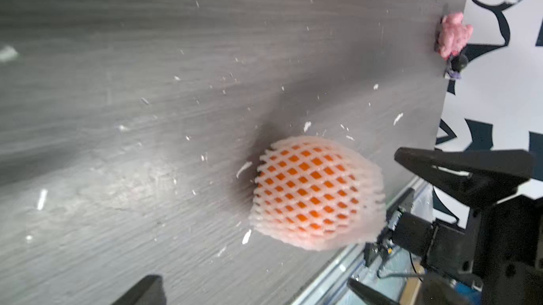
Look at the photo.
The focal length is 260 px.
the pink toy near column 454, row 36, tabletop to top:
3.8 centimetres
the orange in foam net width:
9.6 centimetres
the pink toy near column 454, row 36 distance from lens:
44.5 centimetres
